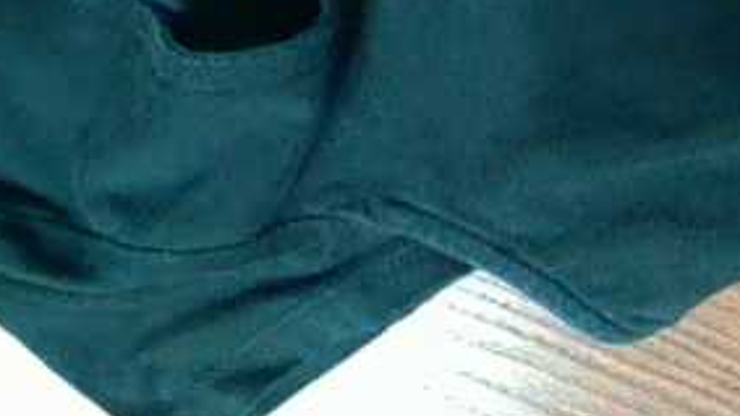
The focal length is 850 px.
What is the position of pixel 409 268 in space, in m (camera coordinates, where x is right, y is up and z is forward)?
(0.009, -0.014, 0.194)

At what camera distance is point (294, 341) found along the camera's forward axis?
0.204 metres

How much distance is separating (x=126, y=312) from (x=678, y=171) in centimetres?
13.2

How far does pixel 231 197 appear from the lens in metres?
0.193

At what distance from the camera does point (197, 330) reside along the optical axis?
0.676 feet

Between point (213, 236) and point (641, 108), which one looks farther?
point (213, 236)

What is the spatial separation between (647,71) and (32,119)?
0.138 m

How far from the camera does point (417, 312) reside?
20.5 cm

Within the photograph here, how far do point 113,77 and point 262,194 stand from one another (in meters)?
0.044

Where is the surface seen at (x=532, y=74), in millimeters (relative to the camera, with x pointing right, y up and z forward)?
(34, 28, 178)

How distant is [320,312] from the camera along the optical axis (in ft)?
0.658

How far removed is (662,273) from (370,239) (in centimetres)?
6.5

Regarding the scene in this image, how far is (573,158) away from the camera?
179 millimetres

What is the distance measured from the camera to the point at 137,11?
0.614 ft

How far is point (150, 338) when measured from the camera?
8.22 inches

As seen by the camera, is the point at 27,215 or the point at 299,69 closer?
the point at 299,69

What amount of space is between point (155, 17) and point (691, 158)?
0.386 ft

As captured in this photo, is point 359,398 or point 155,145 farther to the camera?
point 359,398

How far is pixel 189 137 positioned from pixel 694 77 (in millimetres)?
109

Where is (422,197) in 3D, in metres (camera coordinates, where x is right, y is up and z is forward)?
(0.012, 0.002, 0.187)

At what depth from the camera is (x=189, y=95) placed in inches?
7.40
